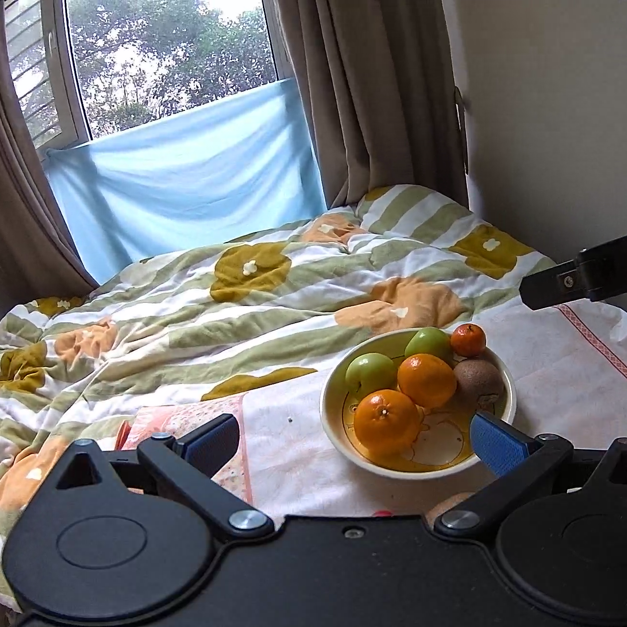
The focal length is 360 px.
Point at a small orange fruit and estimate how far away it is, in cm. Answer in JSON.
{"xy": [425, 377], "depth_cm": 33.8}
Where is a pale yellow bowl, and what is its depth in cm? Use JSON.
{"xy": [336, 403], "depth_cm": 38.0}
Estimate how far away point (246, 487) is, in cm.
33.1
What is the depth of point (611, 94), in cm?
57.0
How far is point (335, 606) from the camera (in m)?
0.042
